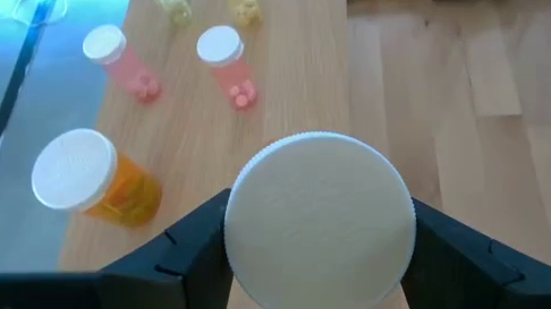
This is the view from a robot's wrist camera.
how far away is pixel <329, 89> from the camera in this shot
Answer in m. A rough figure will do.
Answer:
0.27 metres.
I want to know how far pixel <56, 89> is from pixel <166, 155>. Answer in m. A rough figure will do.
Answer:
1.59 metres.
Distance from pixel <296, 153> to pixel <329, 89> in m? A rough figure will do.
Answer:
0.18 metres.
